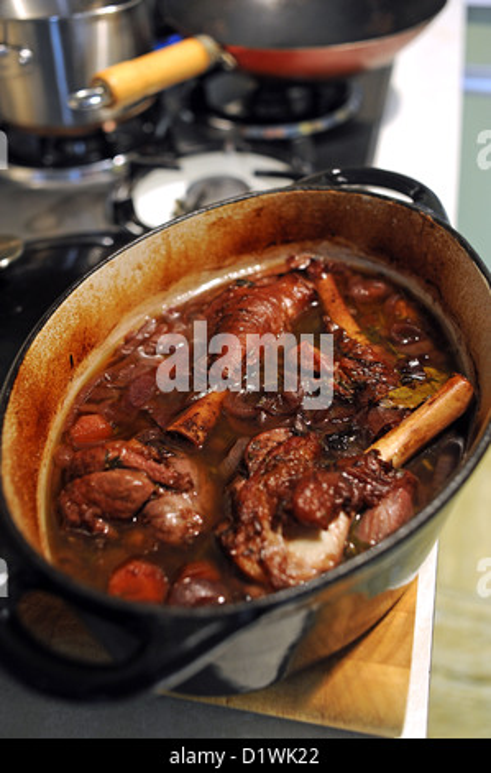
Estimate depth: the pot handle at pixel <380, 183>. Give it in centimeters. About 86.8 centimeters.
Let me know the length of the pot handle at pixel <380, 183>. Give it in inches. About 4.3 inches.
